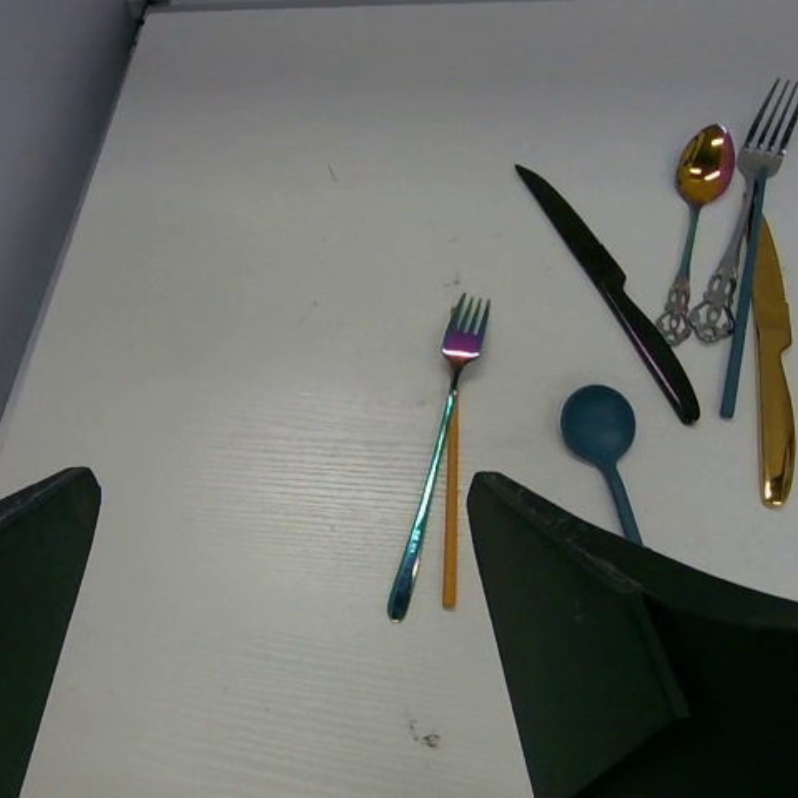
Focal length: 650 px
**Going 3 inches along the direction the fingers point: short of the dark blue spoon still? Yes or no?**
Yes

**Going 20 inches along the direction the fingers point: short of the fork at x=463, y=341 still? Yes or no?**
No

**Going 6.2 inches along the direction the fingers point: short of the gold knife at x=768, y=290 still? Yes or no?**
Yes

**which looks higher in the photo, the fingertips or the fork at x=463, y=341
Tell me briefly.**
In the photo, the fork at x=463, y=341 appears higher than the fingertips.

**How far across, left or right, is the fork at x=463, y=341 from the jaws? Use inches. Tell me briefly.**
Maybe 3.9 inches to the right.

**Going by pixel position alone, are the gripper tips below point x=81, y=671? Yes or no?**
No.

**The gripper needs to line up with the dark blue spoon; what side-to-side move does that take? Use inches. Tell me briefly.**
Probably 6.6 inches to the right.

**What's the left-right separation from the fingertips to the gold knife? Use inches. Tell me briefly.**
11.4 inches to the right, approximately.

